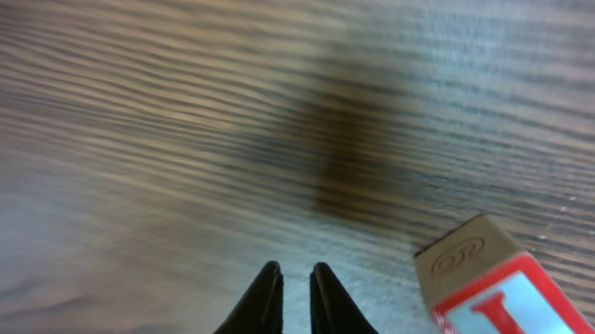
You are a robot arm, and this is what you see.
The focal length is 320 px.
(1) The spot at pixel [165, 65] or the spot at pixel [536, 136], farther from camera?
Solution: Farther: the spot at pixel [165, 65]
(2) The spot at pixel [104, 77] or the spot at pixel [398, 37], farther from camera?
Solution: Farther: the spot at pixel [104, 77]
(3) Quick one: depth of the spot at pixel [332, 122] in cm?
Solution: Its depth is about 11.4 cm.
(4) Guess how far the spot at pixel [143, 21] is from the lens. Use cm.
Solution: Maybe 12.4 cm.
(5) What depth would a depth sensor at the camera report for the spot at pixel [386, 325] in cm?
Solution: It's roughly 12.2 cm from the lens.
